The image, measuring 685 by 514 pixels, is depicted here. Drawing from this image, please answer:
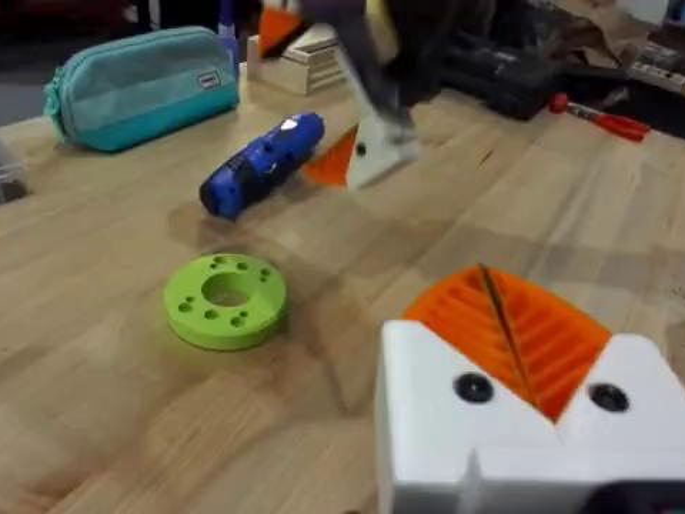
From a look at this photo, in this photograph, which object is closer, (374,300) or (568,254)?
(374,300)

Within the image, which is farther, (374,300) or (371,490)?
(374,300)

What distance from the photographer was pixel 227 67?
0.68m

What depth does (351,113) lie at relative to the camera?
733 mm

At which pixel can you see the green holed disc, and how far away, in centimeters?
(226, 297), 40.1 centimeters

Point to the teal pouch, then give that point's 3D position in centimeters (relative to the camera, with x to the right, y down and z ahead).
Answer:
(139, 86), at (-22.1, -18.5, 57.4)

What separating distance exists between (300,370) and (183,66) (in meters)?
0.43

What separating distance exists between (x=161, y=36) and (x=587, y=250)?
517 mm

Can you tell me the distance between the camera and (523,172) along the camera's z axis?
25.87 inches

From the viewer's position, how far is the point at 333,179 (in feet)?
1.34

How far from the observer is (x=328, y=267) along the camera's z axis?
1.487 feet

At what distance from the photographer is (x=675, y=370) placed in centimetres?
41.0

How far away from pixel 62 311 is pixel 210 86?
37.6cm

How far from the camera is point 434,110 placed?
2.587 feet

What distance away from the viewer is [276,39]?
392mm

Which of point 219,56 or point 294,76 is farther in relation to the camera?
point 294,76

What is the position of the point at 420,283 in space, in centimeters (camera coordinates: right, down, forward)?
(6.9, 2.3, 45.4)

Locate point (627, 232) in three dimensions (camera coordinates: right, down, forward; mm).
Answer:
(319, -28, 574)

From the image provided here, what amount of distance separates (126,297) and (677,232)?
585 millimetres
